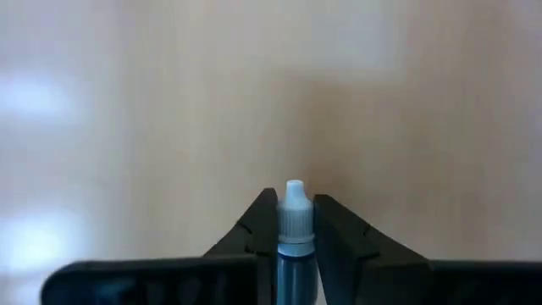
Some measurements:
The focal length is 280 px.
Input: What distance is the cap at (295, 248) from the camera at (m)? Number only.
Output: 0.086
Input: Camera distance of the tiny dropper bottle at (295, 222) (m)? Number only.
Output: 0.086
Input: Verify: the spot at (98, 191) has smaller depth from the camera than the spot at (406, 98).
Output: No.
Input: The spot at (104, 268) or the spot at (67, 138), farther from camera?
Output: spot at (67, 138)
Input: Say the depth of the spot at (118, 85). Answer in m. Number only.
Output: 0.122
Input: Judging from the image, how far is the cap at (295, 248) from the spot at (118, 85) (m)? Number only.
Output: 0.104
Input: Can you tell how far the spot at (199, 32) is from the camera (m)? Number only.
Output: 0.115
